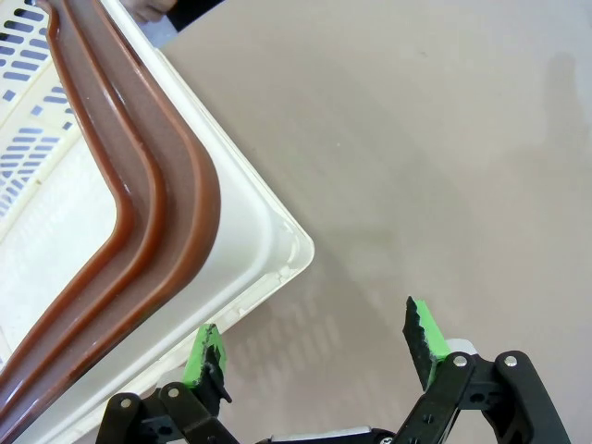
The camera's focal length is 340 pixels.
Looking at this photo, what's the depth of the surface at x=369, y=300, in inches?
9.5 in

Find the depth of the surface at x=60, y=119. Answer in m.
0.246 m

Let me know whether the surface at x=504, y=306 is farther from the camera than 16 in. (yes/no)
No

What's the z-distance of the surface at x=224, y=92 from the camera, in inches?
10.8 in

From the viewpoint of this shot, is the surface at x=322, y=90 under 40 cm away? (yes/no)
Yes

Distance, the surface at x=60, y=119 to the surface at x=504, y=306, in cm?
41.6 cm

